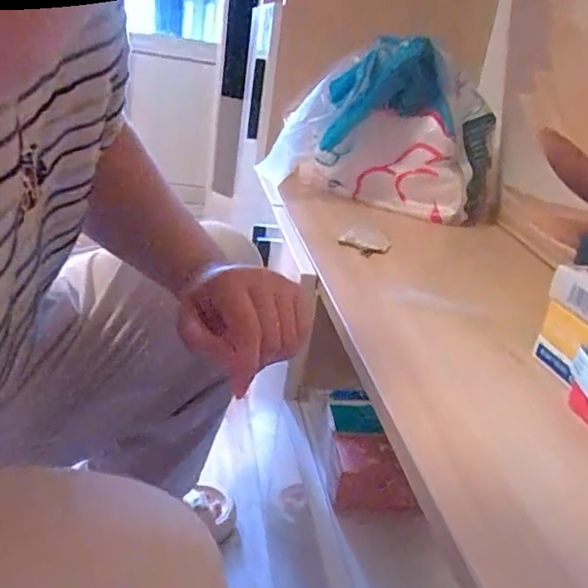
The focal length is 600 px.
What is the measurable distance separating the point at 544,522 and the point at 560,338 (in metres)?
0.208

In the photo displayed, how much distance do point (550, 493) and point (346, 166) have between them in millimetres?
771

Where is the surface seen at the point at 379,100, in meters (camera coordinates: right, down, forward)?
(0.129, -0.293, 0.901)

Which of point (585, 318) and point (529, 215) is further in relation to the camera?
point (529, 215)

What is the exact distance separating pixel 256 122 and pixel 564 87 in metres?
0.592

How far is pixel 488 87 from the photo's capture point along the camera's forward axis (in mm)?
1009

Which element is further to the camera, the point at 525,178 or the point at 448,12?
the point at 448,12

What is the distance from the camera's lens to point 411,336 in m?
0.528

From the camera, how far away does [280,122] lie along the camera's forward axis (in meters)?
1.158

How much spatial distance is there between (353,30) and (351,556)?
1.046m

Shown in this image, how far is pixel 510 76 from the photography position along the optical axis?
934mm

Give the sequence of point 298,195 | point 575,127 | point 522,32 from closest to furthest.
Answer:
point 575,127
point 522,32
point 298,195

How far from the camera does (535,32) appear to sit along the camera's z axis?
2.773 ft

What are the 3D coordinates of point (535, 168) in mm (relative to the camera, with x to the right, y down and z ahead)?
(356, -185, 878)

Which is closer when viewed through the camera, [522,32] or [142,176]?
[142,176]

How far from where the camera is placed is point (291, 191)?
1041 millimetres

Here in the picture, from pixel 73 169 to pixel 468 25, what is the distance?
0.967 meters

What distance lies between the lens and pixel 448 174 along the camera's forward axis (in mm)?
932

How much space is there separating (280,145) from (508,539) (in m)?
0.745

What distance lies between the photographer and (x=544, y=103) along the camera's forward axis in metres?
0.832

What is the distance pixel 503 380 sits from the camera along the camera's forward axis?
497 mm

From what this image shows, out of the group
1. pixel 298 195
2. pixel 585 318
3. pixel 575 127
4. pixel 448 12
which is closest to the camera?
pixel 585 318

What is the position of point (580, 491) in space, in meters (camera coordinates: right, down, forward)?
(0.184, 0.127, 0.382)
